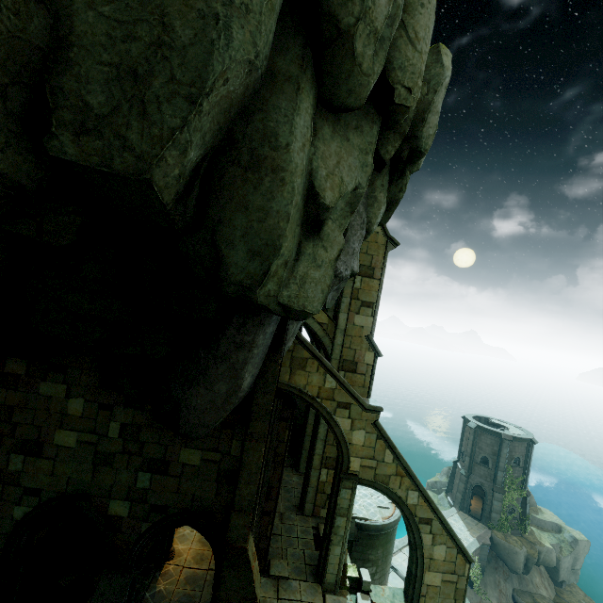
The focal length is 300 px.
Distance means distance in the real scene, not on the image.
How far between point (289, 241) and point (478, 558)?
38.0 metres

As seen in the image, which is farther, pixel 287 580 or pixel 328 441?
pixel 328 441

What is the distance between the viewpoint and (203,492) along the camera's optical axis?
319 inches

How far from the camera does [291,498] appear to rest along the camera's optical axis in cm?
1752

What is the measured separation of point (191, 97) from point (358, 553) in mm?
21584

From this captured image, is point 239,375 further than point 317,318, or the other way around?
point 317,318

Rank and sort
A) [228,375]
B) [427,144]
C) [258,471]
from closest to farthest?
[228,375], [258,471], [427,144]

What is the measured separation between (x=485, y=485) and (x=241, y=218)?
4044 centimetres

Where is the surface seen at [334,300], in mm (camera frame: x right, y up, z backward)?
(1052, 46, -9758)

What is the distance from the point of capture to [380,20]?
561 cm

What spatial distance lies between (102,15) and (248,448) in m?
8.82

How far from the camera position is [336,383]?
40.6 feet

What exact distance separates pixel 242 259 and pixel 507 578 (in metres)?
42.0

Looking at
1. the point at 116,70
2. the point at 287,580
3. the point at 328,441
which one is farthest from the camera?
the point at 328,441

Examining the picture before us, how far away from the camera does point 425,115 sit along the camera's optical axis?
9383mm

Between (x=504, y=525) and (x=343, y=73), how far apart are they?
43.1 meters

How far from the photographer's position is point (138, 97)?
425 centimetres

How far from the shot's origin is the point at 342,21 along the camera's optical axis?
5.35 metres

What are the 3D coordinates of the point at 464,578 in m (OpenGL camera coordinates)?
(6.81, -11.58, -12.62)

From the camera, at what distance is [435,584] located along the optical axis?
1253 cm

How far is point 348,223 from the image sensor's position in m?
7.97

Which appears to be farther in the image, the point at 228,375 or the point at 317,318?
the point at 317,318

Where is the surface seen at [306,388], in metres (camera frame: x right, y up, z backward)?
(0.21, -3.55, -12.28)
